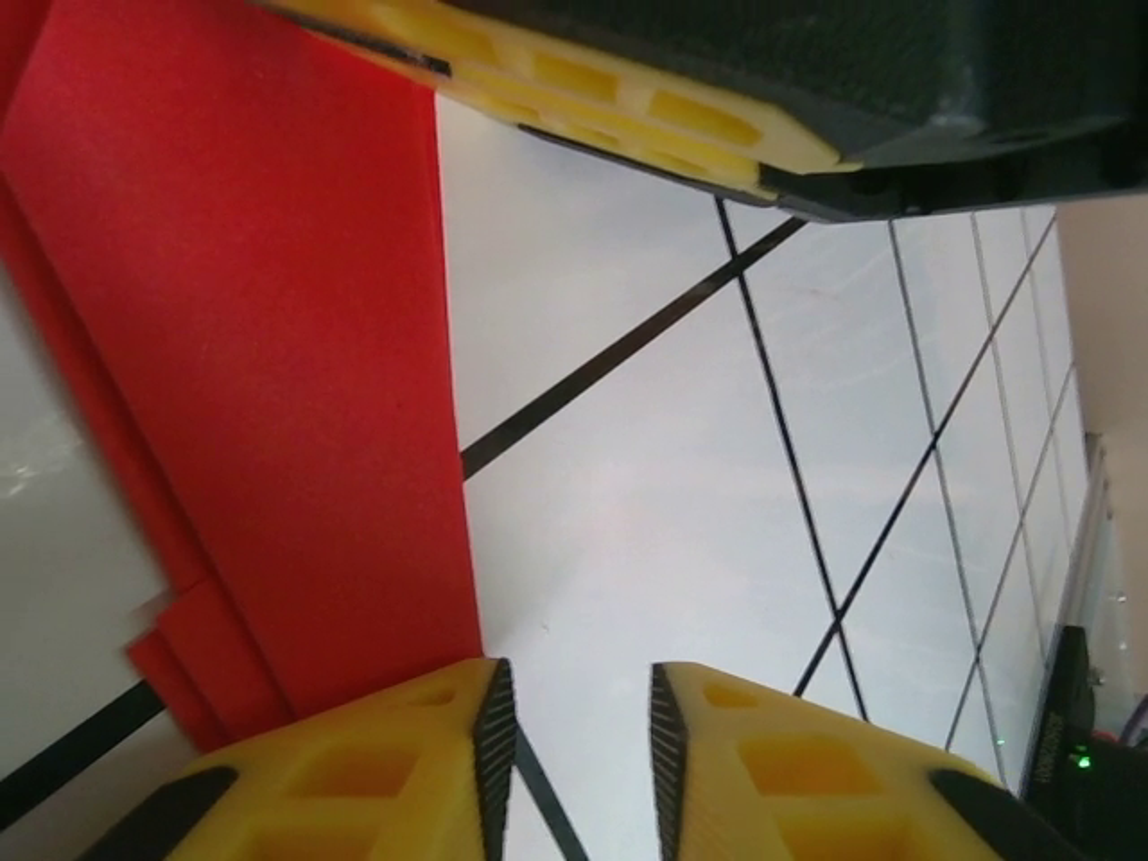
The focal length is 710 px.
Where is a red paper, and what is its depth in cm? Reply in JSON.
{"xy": [252, 359], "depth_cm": 7.9}
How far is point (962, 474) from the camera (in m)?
0.279
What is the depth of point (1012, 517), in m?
0.338
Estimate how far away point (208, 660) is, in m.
0.075
